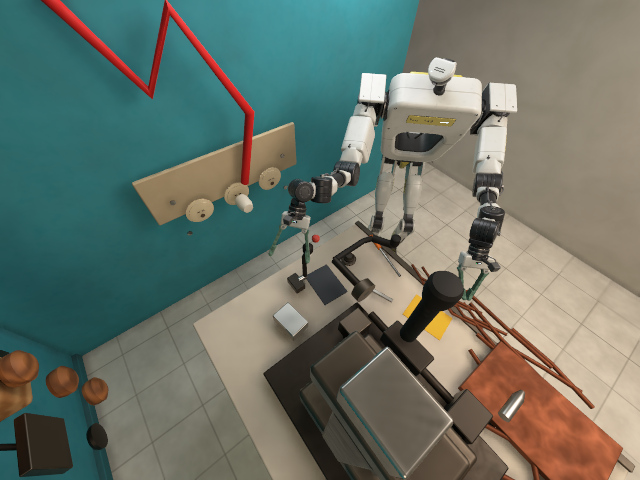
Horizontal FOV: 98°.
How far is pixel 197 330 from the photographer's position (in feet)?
3.895

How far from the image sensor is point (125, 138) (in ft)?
3.926

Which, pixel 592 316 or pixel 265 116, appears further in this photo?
pixel 592 316

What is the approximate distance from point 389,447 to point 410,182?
1.709 metres

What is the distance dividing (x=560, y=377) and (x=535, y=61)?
213.7 centimetres

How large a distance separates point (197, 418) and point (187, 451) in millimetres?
156

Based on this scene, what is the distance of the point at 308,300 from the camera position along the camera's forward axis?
128.1cm

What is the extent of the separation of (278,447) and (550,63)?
280.1 centimetres

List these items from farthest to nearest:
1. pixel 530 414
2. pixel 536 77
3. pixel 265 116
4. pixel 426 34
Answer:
1. pixel 426 34
2. pixel 536 77
3. pixel 265 116
4. pixel 530 414

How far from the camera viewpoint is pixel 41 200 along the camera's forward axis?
1152mm

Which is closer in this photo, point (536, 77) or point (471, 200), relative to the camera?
point (536, 77)

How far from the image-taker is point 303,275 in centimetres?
127.7

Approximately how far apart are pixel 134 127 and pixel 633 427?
3.137 m

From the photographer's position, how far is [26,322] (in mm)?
1455

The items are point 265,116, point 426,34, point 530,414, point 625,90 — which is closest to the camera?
point 530,414

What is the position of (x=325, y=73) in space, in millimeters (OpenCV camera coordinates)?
(32, -959, 1612)

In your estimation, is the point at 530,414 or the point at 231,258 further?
the point at 231,258

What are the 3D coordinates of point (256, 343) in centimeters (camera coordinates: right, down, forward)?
(-26.3, 42.9, 115.9)

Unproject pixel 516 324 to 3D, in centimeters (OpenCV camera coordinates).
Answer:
(143.4, 61.7, 204.1)

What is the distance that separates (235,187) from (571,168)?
2486 millimetres

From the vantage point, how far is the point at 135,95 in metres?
1.121

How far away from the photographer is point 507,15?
2.016m

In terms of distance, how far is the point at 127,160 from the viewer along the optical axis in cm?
125.7
